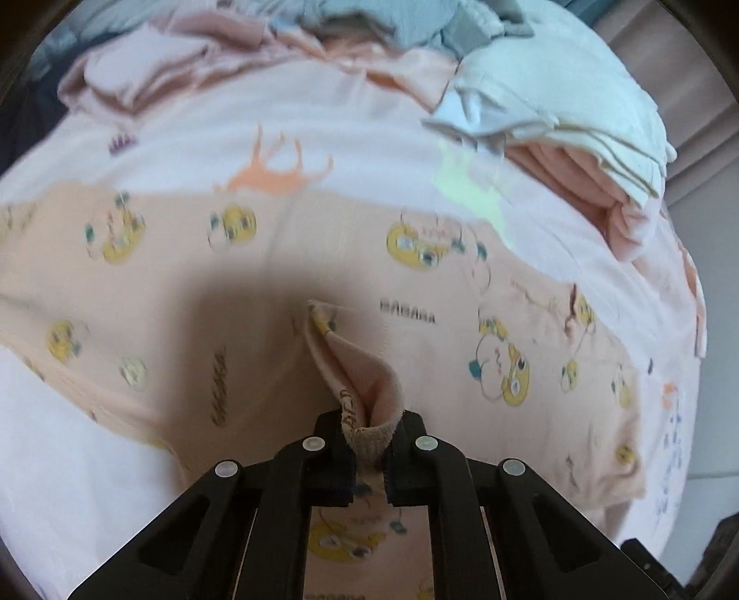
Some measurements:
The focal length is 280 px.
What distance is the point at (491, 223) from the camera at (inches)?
I'd estimate 7.4 inches.

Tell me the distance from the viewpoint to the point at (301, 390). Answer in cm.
12.0 centimeters, roughly.

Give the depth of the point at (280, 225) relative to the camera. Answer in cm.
Its depth is about 13.9 centimeters.

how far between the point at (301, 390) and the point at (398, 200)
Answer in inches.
Around 4.9 inches, point to point.

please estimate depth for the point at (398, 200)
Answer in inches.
Its depth is about 6.6 inches.

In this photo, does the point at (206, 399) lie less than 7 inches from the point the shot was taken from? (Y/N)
Y

